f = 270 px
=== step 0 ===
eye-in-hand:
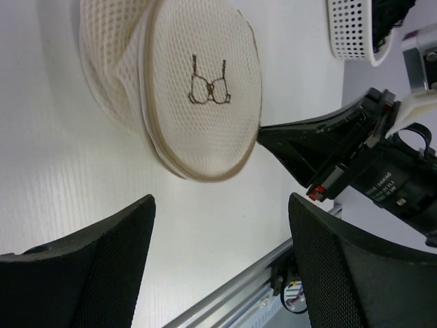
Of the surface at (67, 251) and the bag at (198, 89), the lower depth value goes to the surface at (67, 251).
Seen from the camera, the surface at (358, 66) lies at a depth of seven hundred nine millimetres.
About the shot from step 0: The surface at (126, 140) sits two hundred forty-three millimetres from the camera.
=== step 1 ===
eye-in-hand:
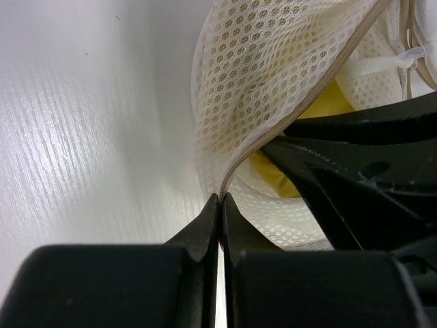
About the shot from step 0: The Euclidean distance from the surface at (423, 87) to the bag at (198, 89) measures one hundred fifty-seven millimetres.
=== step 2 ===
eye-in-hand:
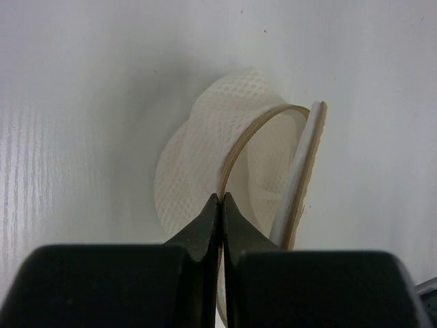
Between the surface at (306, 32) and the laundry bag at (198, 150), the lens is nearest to the laundry bag at (198, 150).
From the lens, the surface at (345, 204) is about three hundred thirty-eight millimetres away.
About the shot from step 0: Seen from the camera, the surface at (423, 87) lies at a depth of one hundred seventy-seven millimetres.
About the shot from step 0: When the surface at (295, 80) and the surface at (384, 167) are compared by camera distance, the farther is the surface at (295, 80).
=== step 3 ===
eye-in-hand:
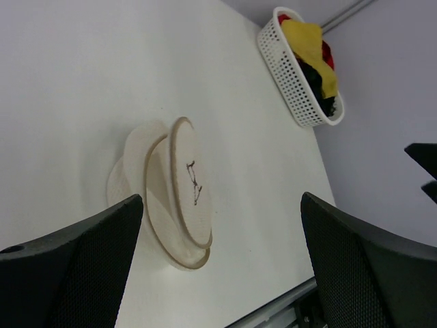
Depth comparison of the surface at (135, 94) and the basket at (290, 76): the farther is the basket at (290, 76).
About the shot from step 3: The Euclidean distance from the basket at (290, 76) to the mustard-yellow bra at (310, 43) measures one hundred forty-seven millimetres.
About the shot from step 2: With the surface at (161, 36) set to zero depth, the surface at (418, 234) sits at two hundred thirty-eight millimetres.
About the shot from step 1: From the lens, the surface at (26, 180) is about one hundred forty-eight millimetres away.
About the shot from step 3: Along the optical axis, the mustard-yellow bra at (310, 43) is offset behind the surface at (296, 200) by one hundred seventeen millimetres.
